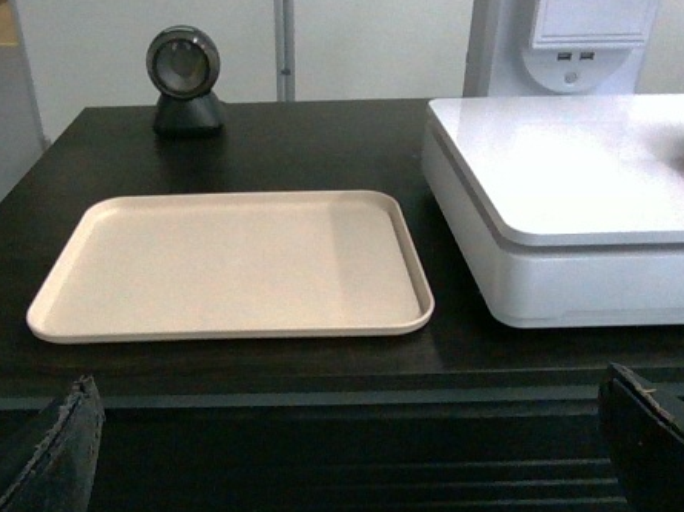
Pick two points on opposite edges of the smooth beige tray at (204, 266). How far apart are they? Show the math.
Actual size: about 30.2 cm
Endpoints: (51, 270), (418, 261)
Apparent size = sqrt((418 - 51)^2 + (270 - 261)^2) = 367 px
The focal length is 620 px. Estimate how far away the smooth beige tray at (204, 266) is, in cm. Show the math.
Depth = focal length * actual size / apparent size = 620 * 30.2 / 367 = 51.0 cm
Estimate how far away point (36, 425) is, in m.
0.086
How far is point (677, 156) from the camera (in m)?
0.481
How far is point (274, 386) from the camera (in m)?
0.416
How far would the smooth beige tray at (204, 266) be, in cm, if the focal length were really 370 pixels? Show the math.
Depth = focal length * actual size / apparent size = 370 * 30.2 / 367 = 30.4 cm
